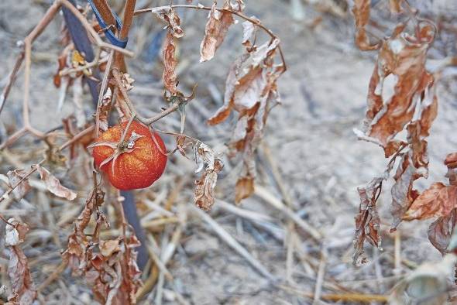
### Which of the tomato calyx at (118,146) and pixel (291,231) is at the greater distance from the camera?
[A] the tomato calyx at (118,146)
[B] pixel (291,231)
B

### What's the z-distance of the ripe tomato on vine at (130,155) from the camera?
[A] 0.787 metres
[B] 0.537 metres
[C] 0.366 metres
[D] 0.250 metres
A

### How far is the curled dead leaf at (170,64) from where the picture was taken?
[A] 0.244 metres
[B] 0.451 metres
[C] 0.835 metres
[D] 0.132 metres
C

### Which of pixel (111,22) and pixel (26,207) is at the greater distance from the camera?
[A] pixel (26,207)
[B] pixel (111,22)
A

### Give the depth of pixel (396,245) relative to the camera.
[A] 1.141 metres
[B] 0.690 metres
A

### how far is the curled dead leaf at (170,64) from the ripe tomato on vine at (130,155) in real life
[A] 0.049 metres
[B] 0.099 metres
B

